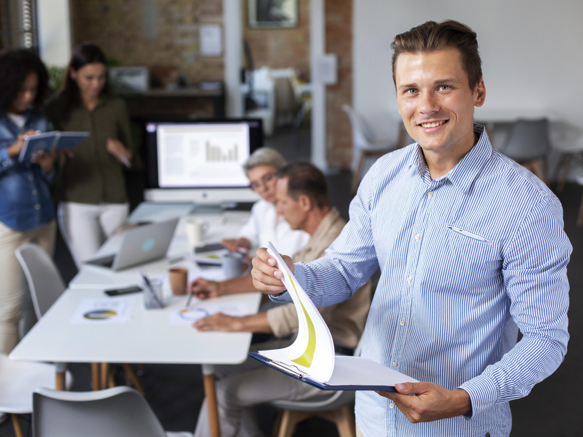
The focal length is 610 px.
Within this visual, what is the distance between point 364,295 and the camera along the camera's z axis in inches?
86.1

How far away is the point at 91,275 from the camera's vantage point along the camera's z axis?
2.60 meters

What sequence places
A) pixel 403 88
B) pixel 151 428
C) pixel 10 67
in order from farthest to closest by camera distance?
pixel 10 67 > pixel 151 428 > pixel 403 88

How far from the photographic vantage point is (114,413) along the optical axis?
1471 mm

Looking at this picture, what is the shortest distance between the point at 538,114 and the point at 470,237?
6924 mm

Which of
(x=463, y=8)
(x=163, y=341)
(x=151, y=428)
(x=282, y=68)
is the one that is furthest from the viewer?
(x=282, y=68)

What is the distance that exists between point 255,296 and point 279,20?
10049 mm

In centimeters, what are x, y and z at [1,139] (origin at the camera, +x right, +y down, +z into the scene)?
(-137, -37, 288)

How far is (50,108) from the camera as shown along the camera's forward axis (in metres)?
3.26

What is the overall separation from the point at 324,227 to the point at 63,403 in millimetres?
1131

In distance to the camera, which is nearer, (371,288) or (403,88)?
(403,88)

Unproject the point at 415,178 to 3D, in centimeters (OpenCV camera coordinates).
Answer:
(26, -9, 128)

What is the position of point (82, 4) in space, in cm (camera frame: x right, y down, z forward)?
(-280, -286, 819)

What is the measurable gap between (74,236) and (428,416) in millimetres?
2620

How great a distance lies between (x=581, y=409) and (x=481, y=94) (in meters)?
2.25

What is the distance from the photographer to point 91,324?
211 centimetres

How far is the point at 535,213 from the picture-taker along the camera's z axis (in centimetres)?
112

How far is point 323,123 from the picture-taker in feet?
27.1

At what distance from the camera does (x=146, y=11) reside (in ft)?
27.0

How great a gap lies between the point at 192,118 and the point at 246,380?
172 centimetres

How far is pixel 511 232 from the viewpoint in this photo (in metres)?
1.13

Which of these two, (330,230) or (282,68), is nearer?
(330,230)

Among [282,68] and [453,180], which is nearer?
[453,180]
